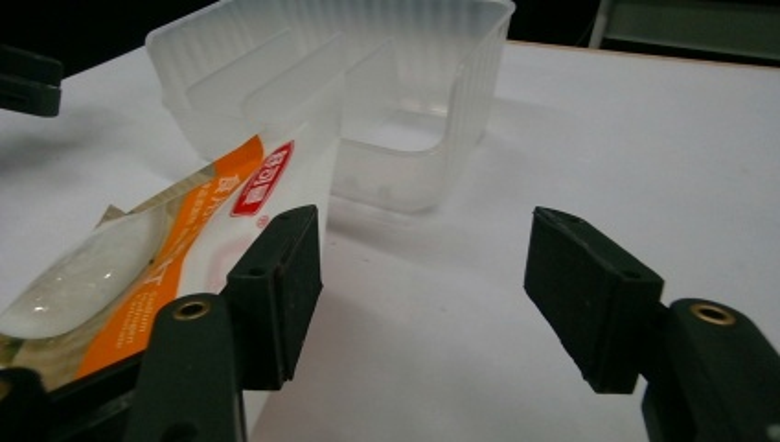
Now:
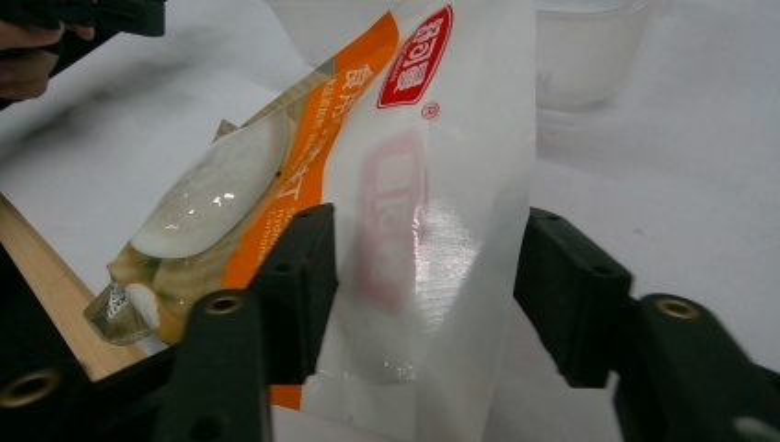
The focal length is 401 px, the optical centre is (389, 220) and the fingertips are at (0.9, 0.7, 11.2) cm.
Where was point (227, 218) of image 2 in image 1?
[98, 300]
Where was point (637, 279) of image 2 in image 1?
[434, 345]
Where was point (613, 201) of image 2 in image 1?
[428, 285]
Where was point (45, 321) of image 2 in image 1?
out of view
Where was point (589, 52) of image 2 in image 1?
[411, 176]
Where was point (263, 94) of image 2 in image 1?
[155, 181]
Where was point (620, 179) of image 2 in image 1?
[435, 269]
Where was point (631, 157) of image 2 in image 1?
[445, 252]
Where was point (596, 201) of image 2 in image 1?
[416, 285]
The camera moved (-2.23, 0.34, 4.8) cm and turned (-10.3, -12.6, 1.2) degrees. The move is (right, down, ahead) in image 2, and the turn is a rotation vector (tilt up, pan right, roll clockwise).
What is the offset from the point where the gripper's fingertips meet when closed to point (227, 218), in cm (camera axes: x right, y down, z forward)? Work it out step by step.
In image 1: (98, 300)
Lens distortion: small
Without the rotation = (98, 300) rotated by (10.3, 12.6, -1.2) degrees = (220, 226)
Shift in y = 226 - 218 = 8 px, too small to triangulate
Depth by eye ≈ 17.0 cm
Right of the camera = (x - centre x) × depth / focal length = (227 - 389) × 17.0 / 401 = -6.9 cm
Down from the camera = (y - centre y) × depth / focal length = (218 - 220) × 17.0 / 401 = -0.1 cm
From the fingertips = (right, down, depth) - fingertips = (-6.9, -0.1, 17.0) - (0.9, 0.7, 11.2) = (-7.8, -0.8, 5.8) cm
If I closed now, would that point be between the fingertips? no
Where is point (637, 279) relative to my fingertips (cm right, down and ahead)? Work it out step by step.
In image 1: (434, 345)
Lens distortion: small
Without the rotation = (434, 345) rotated by (10.3, 12.6, -1.2) degrees = (526, 271)
Shift in x = 526 - 637 = -111 px
Pixels from centre = 526 - 389 = 137 px
Depth = (focal length × move right - pixels from centre × move ahead) / shift = (401 × (-2.23) - 137 × 4.8) / (-111) = (-894.23 - 657.6) / (-111) = -1551.83 / (-111) = 14.0 cm
Right of the camera = (x - centre x) × depth / focal length = (637 - 389) × 14.0 / 401 = 8.7 cm
Down from the camera = (y - centre y) × depth / focal length = (279 - 220) × 14.0 / 401 = 2.1 cm
From the fingertips = (right, down, depth) - fingertips = (8.7, 2.1, 14.0) - (0.9, 0.7, 11.2) = (7.8, 1.4, 2.8) cm
If I closed now, would that point be between the fingertips? no
